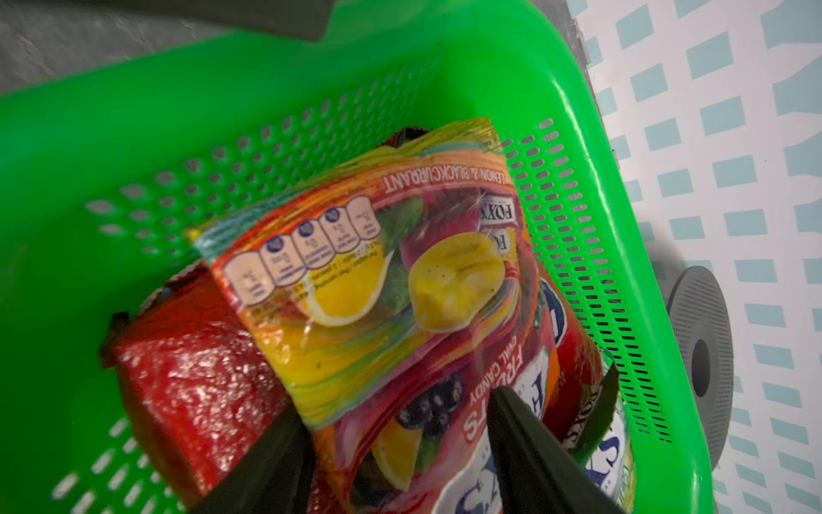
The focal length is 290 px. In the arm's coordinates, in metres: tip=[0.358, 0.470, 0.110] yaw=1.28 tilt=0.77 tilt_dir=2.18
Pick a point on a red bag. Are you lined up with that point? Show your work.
Red bag: at (200, 356)
Where the gripper would land if lowered vertically: (406, 414)
Offset right in the picture ≈ -0.060 m
Offset up in the picture ≈ 0.015 m
Picture right, in the arm's axes = (cos(yaw), sin(yaw)) = (cos(1.28), sin(1.28)) = (0.287, 0.958)
Picture up, in the arm's axes = (-sin(yaw), cos(yaw)) = (-0.958, 0.287)
Move = offset right * picture right + offset up * picture up = -0.060 * (0.287, 0.958) + 0.015 * (-0.958, 0.287) = (-0.032, -0.053) m
New position = tip + move = (0.358, 0.470) + (-0.032, -0.053) = (0.326, 0.417) m
Length of the move = sqrt((-0.032)^2 + (-0.053)^2) = 0.062 m
Lined up (within 0.02 m)? 0.062 >= 0.02, so no
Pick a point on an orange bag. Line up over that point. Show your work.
Orange bag: at (377, 290)
Where the gripper would land if lowered vertically: (406, 414)
Offset right in the picture ≈ -0.012 m
Offset up in the picture ≈ 0.038 m
Picture right, in the arm's axes = (cos(yaw), sin(yaw)) = (cos(1.28), sin(1.28)) = (0.287, 0.958)
Picture up, in the arm's axes = (-sin(yaw), cos(yaw)) = (-0.958, 0.287)
Move = offset right * picture right + offset up * picture up = -0.012 * (0.287, 0.958) + 0.038 * (-0.958, 0.287) = (-0.040, -0.001) m
New position = tip + move = (0.358, 0.470) + (-0.040, -0.001) = (0.318, 0.469) m
Length of the move = sqrt((-0.040)^2 + (-0.001)^2) = 0.040 m
Lined up before the move (within 0.02 m)? 0.040 >= 0.02, so no
